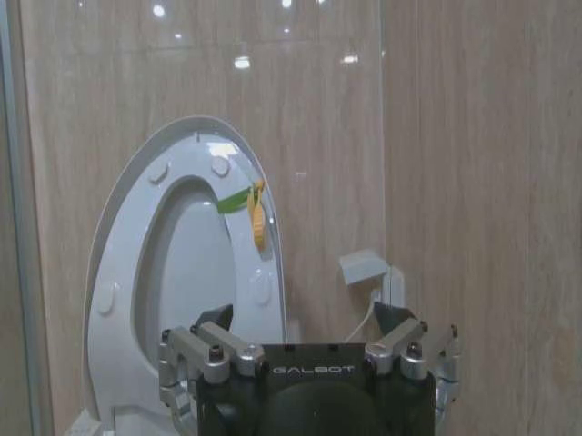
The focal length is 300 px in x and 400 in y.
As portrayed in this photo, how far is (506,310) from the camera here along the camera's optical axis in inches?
16.88

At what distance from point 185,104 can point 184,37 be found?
0.15 meters

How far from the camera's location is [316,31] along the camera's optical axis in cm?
88.6

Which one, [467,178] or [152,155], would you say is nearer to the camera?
[467,178]

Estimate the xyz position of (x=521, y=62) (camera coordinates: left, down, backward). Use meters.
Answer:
(-0.295, -0.156, -0.375)

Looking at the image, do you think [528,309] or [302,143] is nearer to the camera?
[528,309]

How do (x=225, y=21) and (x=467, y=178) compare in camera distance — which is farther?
(x=225, y=21)

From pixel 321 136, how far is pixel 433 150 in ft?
1.15

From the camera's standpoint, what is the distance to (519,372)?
0.41 metres

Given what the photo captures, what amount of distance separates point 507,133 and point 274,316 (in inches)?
16.60

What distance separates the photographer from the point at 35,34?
0.87m

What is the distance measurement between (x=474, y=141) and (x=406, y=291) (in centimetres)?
40.2

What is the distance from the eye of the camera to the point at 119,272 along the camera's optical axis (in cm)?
56.4

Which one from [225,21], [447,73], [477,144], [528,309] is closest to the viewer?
[528,309]

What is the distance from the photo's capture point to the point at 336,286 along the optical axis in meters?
0.88

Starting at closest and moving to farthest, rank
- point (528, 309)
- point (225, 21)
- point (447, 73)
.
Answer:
point (528, 309) → point (447, 73) → point (225, 21)

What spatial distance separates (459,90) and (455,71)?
0.112 feet

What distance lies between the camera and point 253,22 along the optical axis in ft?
2.89

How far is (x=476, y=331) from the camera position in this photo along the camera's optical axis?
0.51 meters

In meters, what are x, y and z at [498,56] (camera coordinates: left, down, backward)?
(-0.295, -0.179, -0.417)

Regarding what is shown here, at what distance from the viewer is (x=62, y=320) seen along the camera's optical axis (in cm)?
89.7

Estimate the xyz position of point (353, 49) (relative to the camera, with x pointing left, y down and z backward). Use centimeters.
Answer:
(-17.9, -39.3, -88.6)

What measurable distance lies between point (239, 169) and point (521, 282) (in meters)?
0.50
